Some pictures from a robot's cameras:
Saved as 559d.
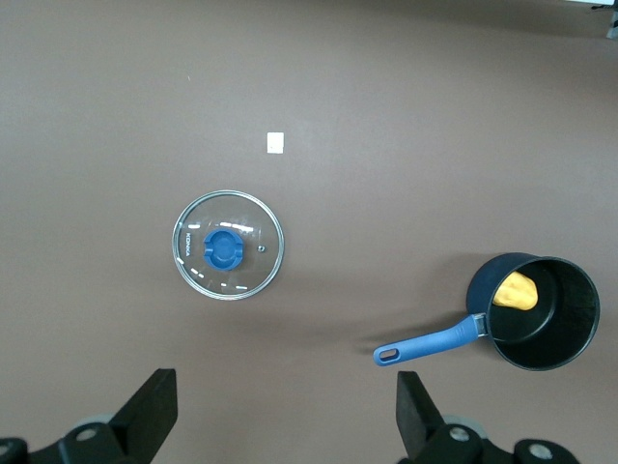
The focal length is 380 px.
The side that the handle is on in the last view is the right.
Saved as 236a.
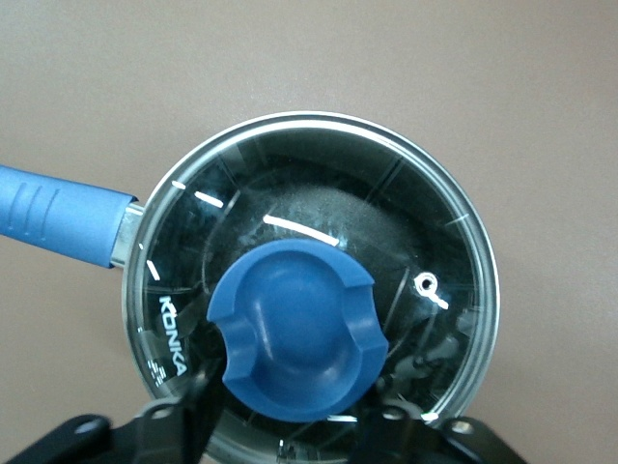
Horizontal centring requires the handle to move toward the right.
